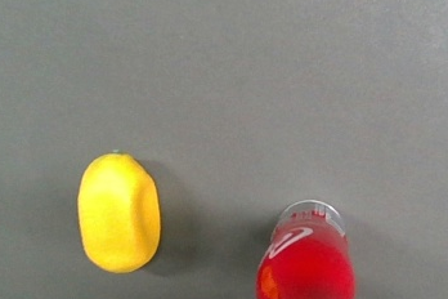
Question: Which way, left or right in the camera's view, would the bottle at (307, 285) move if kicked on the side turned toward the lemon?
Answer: right

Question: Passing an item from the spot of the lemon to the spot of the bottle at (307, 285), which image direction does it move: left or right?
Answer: right

